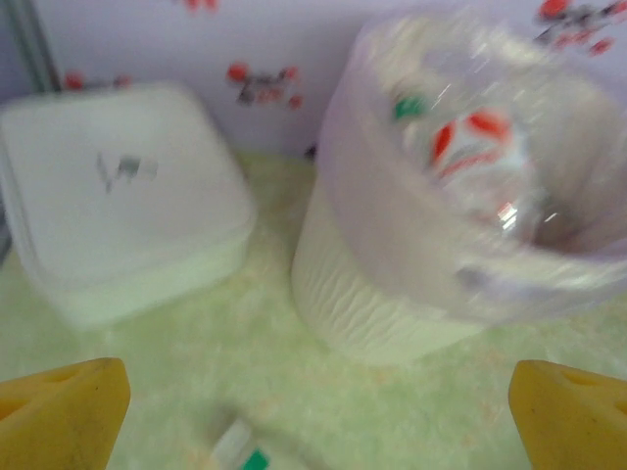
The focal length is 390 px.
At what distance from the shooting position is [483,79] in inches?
15.31

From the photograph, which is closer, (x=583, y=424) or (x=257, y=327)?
(x=583, y=424)

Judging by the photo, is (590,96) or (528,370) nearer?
(528,370)

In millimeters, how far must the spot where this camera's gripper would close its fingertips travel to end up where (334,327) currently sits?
320

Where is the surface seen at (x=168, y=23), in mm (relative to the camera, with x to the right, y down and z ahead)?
(-184, -267, 482)

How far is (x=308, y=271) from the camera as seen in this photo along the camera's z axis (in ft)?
1.319

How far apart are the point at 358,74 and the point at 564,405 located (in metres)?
0.224

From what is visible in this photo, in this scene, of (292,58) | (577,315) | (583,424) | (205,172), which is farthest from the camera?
(577,315)

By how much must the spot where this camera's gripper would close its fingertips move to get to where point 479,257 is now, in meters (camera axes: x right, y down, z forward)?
(0.092, -0.017, 0.119)

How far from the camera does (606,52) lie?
19.69 inches

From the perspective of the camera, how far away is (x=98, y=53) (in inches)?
20.35

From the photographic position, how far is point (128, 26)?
487 millimetres

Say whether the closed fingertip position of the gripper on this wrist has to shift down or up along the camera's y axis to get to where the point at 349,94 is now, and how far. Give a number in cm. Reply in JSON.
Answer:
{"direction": "up", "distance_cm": 12.1}

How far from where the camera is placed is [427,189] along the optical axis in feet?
0.697

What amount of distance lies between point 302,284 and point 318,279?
5.4cm

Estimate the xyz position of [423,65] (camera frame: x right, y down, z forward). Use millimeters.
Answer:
(109, -168, 379)

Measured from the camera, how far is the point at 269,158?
60.8 centimetres

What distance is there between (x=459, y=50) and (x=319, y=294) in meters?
0.276

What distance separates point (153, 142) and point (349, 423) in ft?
1.282

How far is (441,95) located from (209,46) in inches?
12.16

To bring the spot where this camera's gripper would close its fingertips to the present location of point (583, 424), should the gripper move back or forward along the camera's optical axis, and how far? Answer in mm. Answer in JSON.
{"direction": "back", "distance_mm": 26}

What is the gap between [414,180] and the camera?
21.5 cm

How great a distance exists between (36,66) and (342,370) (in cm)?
57.2

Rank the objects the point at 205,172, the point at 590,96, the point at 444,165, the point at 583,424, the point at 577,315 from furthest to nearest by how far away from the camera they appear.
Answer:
the point at 577,315 → the point at 205,172 → the point at 590,96 → the point at 444,165 → the point at 583,424

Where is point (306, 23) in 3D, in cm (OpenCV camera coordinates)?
(-0.9, -26.5, 47.9)

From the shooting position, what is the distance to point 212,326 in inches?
17.47

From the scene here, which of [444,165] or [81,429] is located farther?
[444,165]
